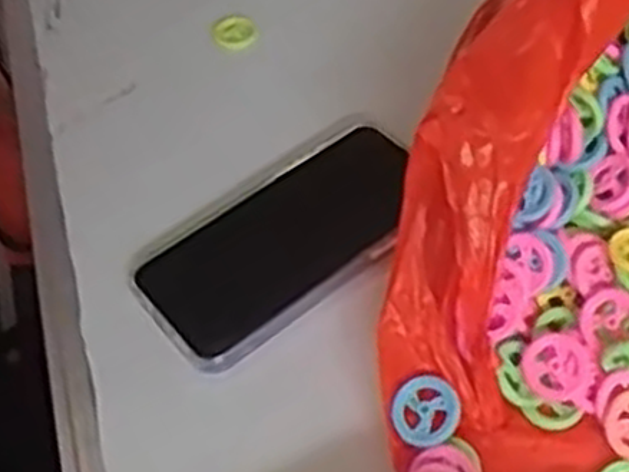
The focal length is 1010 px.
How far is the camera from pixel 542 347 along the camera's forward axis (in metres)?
0.452

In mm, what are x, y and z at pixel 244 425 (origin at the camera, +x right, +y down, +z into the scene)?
(-30, 85, 482)

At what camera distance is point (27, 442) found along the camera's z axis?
1106 mm

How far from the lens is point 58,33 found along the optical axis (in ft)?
2.309

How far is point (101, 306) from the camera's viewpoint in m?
0.536

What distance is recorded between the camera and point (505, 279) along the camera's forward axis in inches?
18.05

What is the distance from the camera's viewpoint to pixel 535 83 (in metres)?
0.443

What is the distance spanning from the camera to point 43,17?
69.1 centimetres

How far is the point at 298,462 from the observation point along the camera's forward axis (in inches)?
18.91

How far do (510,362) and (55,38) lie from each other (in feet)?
1.341

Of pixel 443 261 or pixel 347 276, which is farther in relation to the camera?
pixel 347 276

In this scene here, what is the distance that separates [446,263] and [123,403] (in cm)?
16.6

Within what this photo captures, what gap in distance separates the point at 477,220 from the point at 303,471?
0.142 meters

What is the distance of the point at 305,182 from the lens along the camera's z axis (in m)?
0.558

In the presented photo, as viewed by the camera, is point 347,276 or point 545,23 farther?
point 347,276

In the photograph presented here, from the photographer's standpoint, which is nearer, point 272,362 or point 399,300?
point 399,300

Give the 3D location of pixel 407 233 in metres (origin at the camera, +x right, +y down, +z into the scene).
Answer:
(0.042, -0.002, 0.452)

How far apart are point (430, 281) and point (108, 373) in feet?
0.545

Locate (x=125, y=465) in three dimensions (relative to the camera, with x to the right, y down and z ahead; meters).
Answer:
(-0.082, 0.100, 0.480)

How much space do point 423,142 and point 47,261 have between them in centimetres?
24.0

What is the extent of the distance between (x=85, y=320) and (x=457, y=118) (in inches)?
8.65
